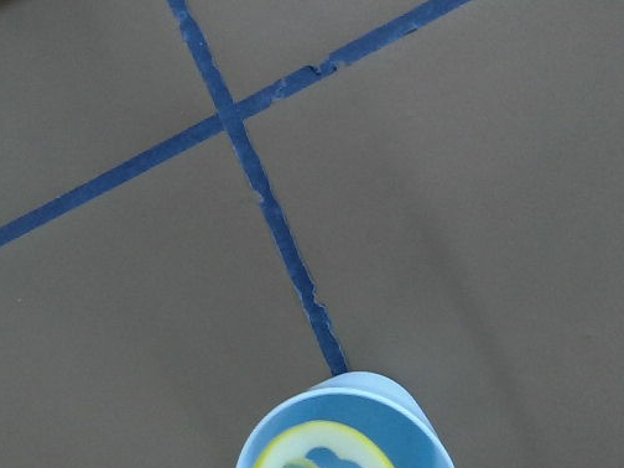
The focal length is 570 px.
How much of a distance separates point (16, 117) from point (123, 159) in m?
0.071

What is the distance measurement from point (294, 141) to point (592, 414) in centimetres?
18.4

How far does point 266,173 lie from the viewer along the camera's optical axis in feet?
0.944

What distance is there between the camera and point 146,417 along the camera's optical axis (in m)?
0.294

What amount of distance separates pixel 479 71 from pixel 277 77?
0.318ft

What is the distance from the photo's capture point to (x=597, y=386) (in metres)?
0.258

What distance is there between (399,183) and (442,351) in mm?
81

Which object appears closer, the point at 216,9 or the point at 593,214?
the point at 593,214

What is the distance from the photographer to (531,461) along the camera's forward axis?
26.2cm

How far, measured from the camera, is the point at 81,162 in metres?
0.305

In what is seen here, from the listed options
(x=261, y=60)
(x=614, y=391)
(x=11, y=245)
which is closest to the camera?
(x=614, y=391)

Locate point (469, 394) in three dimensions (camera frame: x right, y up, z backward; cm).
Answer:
(7.2, -7.3, -26.7)

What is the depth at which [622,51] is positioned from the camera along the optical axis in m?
0.261

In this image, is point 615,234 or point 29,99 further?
point 29,99

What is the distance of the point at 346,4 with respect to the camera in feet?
0.929

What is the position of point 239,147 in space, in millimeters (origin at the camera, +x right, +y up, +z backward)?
(-37, 44, -290)

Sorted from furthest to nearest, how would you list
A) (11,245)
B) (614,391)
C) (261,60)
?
(11,245)
(261,60)
(614,391)

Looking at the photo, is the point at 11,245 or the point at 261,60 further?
the point at 11,245

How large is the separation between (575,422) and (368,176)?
0.470ft

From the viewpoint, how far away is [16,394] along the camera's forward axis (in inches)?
12.09

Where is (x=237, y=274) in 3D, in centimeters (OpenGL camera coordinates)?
(-3.8, -2.0, -28.8)

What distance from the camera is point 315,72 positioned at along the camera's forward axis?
0.934 feet

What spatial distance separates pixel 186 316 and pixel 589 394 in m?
0.191
